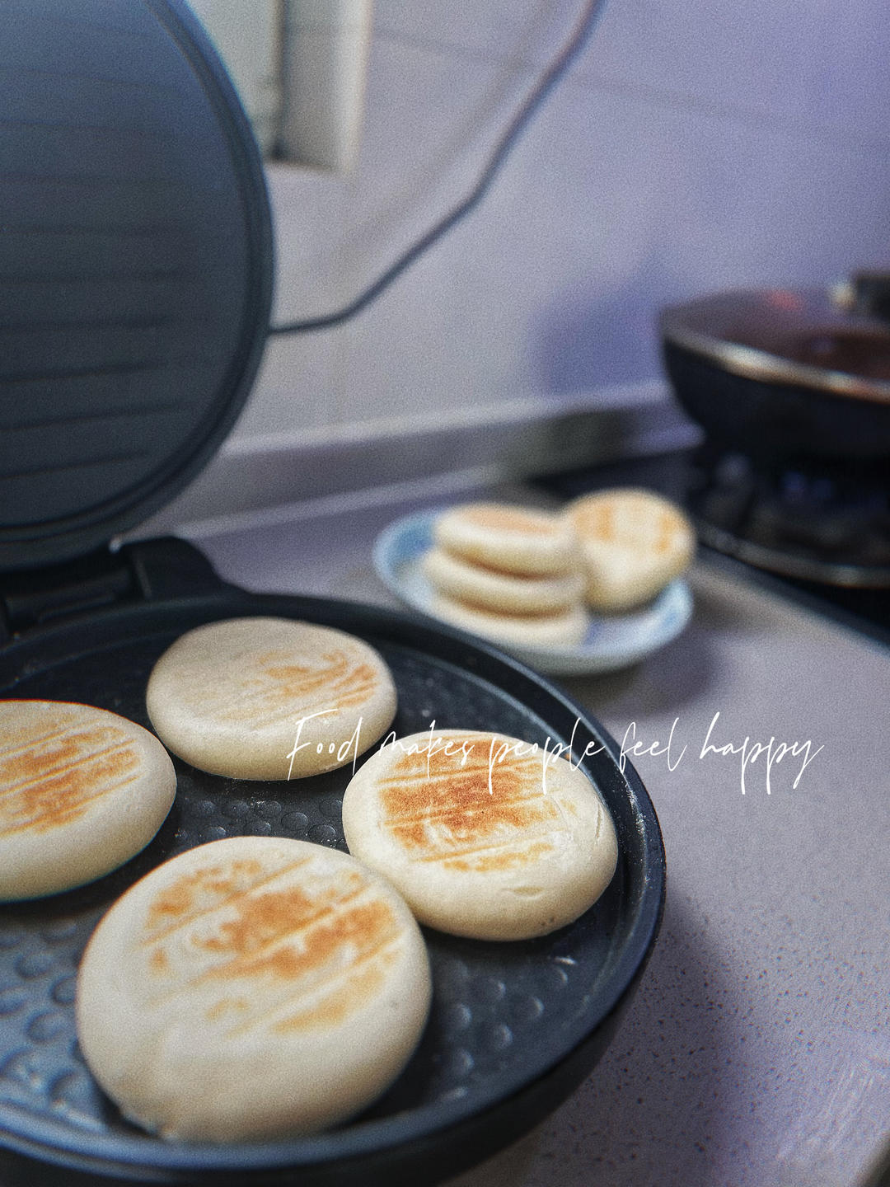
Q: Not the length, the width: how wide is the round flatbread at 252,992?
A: roughly 3.7in
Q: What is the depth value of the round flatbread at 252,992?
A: It's 15.6in away.
